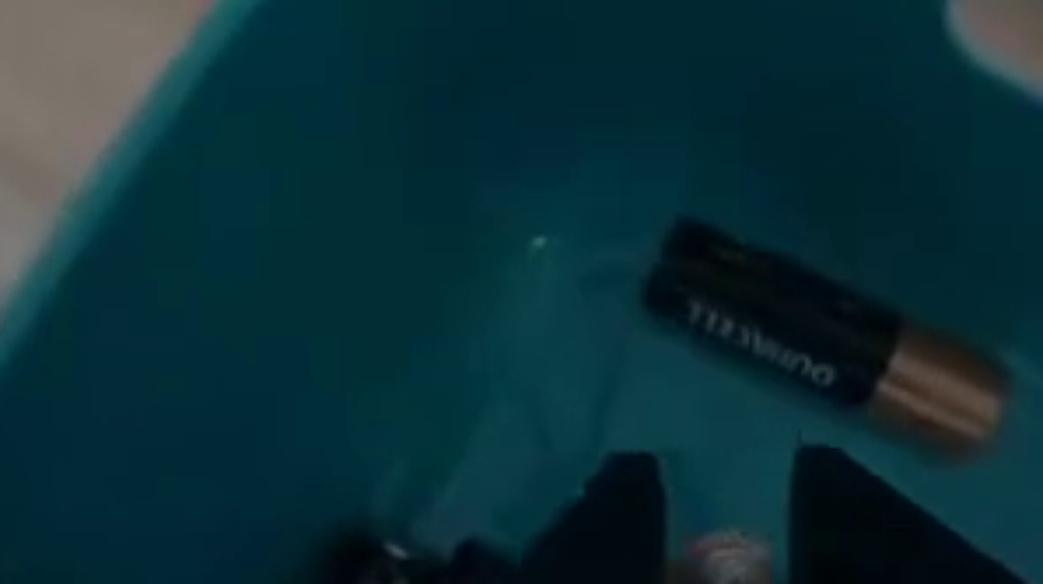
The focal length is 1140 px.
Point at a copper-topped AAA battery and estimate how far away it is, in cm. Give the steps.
Position in the image: (736, 295)
Edges: (660, 260), (999, 418)
Span in pixels = √((999 − 660)² + (418 − 260)²) = 374 px
Actual span ≈ 4.8 cm
Depth = focal length × actual span ÷ span in pixels = 1140 × 4.8 ÷ 374 = 14.6 cm
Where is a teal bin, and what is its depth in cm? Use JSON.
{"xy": [572, 29], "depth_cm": 11.9}
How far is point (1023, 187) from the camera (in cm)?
12.5
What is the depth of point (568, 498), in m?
0.154
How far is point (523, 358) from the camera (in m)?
0.157
